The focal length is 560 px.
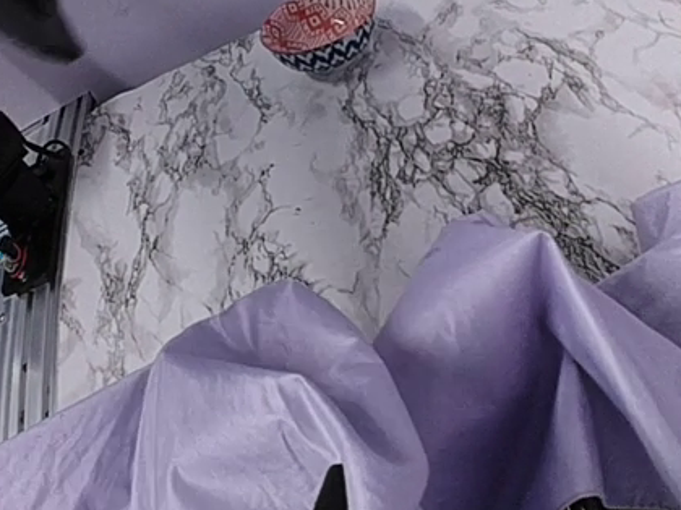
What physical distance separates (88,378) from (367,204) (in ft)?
0.850

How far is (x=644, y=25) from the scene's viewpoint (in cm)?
44.2

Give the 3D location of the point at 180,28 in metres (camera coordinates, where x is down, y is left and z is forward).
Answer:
(-0.286, 0.206, 0.654)

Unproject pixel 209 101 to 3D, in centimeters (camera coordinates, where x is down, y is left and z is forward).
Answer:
(-16.3, 14.0, 57.1)

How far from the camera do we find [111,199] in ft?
1.729

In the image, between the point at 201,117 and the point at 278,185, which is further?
the point at 201,117

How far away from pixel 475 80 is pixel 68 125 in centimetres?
50.8

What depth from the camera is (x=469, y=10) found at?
0.530 metres

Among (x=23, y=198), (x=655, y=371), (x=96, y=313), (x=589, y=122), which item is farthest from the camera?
(x=23, y=198)

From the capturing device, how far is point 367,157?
0.450 metres

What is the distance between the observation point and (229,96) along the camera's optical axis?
1.856ft

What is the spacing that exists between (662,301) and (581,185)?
186mm

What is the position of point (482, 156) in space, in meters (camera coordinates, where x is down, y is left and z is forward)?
(-0.075, -0.109, 0.414)

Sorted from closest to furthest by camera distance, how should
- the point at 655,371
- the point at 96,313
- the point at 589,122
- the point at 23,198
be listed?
the point at 655,371 → the point at 589,122 → the point at 96,313 → the point at 23,198

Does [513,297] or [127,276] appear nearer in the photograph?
[513,297]

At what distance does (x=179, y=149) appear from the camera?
0.538 meters

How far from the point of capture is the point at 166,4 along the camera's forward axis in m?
0.624

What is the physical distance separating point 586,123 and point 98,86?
0.608m

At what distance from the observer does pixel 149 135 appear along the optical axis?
0.572m

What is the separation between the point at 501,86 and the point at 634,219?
182 mm

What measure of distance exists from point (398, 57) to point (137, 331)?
345 millimetres

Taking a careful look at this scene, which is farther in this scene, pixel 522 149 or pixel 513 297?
pixel 522 149

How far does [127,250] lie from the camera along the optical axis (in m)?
0.477
